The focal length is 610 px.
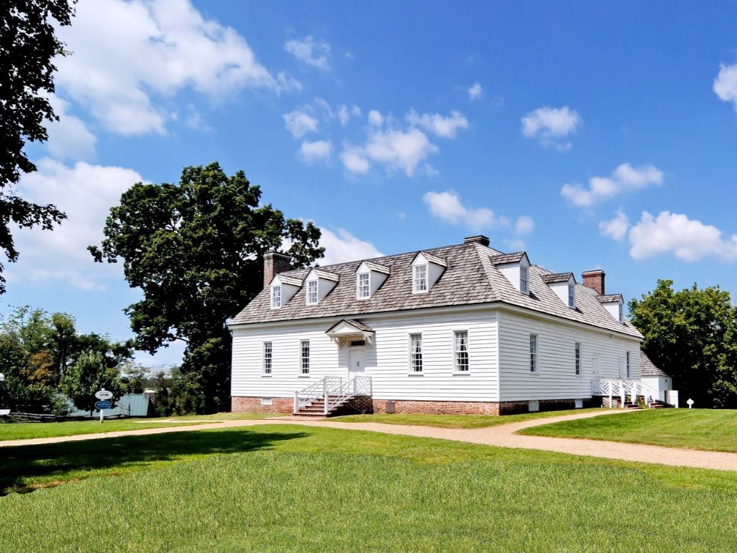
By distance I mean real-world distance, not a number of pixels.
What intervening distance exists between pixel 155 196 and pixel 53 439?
85.6ft

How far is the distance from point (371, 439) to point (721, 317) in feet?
135

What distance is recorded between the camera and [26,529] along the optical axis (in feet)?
24.3

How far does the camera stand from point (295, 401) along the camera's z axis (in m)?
26.0

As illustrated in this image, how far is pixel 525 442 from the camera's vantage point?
15.4 meters

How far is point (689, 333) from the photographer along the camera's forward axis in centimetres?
4604

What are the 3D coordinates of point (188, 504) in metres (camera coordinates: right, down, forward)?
(-2.53, 3.21, 8.53)

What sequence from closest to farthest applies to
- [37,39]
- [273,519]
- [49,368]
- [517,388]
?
[273,519] → [37,39] → [517,388] → [49,368]

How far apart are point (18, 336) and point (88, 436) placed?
177 ft

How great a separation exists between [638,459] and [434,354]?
41.4ft

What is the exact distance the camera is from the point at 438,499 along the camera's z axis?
869 cm

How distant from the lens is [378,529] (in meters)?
7.11

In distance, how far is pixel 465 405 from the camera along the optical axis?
23.8m

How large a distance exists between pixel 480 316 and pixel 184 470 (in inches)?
597

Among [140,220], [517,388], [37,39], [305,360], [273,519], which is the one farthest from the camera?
[140,220]

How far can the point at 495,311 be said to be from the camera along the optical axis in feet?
76.9

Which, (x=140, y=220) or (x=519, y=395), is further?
(x=140, y=220)

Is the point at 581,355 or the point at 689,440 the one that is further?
the point at 581,355

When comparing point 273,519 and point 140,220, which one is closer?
point 273,519

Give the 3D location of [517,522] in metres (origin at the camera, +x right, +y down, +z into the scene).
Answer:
(1.81, 2.97, 7.36)

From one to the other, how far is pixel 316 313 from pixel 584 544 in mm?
23417

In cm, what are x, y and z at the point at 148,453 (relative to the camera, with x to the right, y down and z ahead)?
(-489, 395, 1346)

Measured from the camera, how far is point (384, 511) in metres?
7.96
